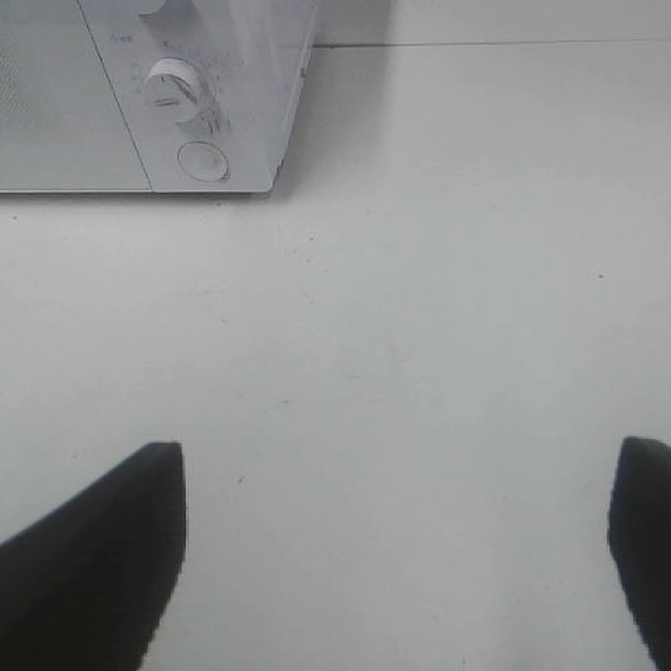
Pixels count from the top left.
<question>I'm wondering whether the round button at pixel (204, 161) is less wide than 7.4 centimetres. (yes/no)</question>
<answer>Yes</answer>
